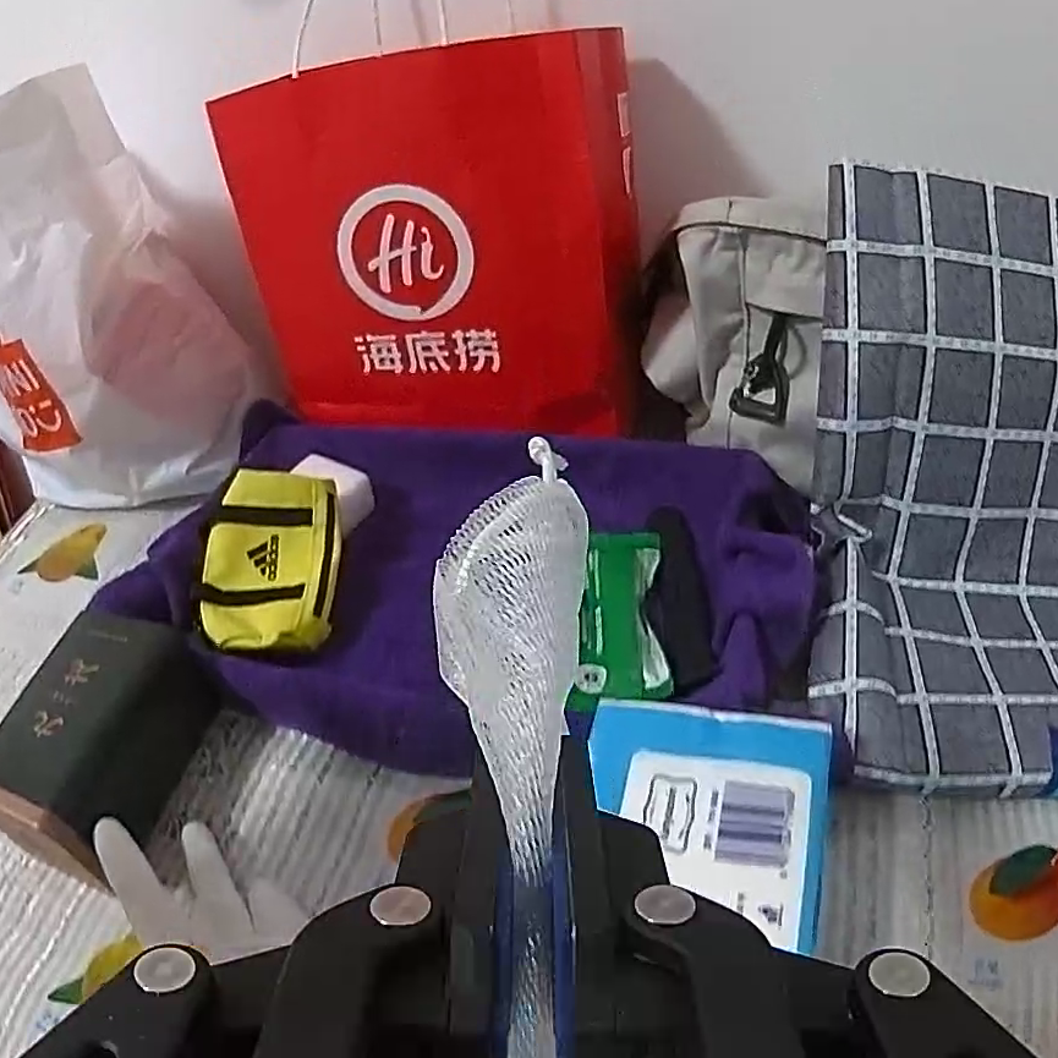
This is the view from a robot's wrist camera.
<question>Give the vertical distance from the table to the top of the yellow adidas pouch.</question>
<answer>2.4 inches</answer>
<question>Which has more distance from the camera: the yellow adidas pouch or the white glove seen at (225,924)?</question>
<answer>the yellow adidas pouch</answer>
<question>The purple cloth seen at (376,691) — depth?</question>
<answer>12.7 inches</answer>
